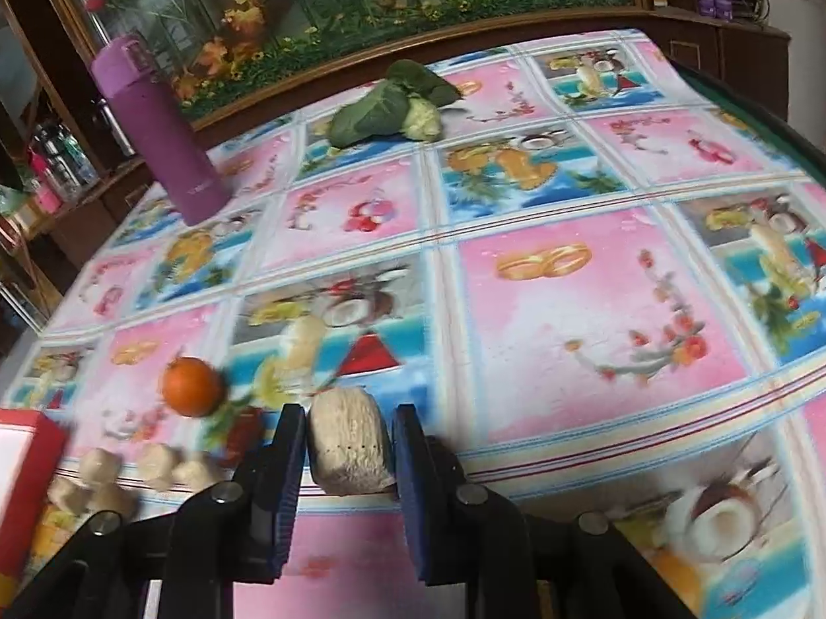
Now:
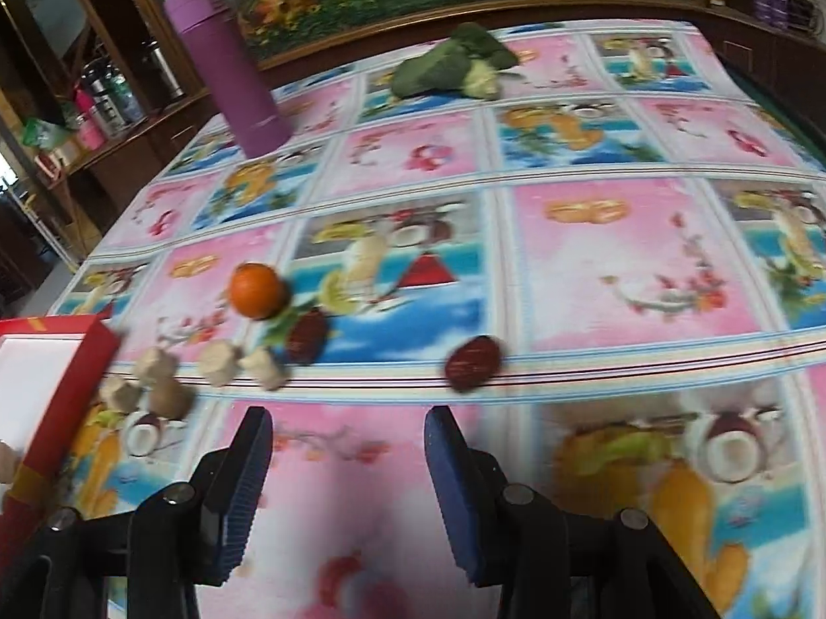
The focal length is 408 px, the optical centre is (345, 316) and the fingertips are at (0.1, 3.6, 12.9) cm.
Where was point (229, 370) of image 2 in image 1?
[167, 479]
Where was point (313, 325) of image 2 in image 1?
[249, 425]
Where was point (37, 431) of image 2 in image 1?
out of view
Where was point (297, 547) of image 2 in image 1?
out of view
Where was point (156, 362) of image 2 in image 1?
[99, 465]
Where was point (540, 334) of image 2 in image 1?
[496, 422]
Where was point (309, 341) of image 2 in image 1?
[246, 444]
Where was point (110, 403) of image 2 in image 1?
[61, 506]
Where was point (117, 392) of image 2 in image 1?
[65, 496]
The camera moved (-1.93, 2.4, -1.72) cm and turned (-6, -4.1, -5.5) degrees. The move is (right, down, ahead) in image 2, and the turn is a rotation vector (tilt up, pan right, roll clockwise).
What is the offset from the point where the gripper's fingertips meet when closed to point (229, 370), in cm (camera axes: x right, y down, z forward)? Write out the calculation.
Match in image 1: (167, 479)
Lens distortion: too large to triangulate
Depth ≈ 21.0 cm
Right of the camera ≈ -6.2 cm
Down from the camera ≈ 2.9 cm
Offset = (right, down, depth) - fingertips = (-6.2, 2.9, 21.0) - (0.1, 3.6, 12.9) = (-6.3, -0.7, 8.1) cm
Would closing now pinch that exact spot? no
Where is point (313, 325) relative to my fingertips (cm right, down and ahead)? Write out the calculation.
Match in image 1: (249, 425)
Lens distortion: too large to triangulate
Depth ≈ 20.4 cm
Right of the camera = (x - centre x) × depth / focal length = (313 - 345) × 20.4 / 408 = -1.6 cm
Down from the camera = (y - centre y) × depth / focal length = (325 - 316) × 20.4 / 408 = 0.5 cm
Offset = (right, down, depth) - fingertips = (-1.6, 0.5, 20.4) - (0.1, 3.6, 12.9) = (-1.7, -3.1, 7.5) cm
Would closing now pinch that exact spot? no
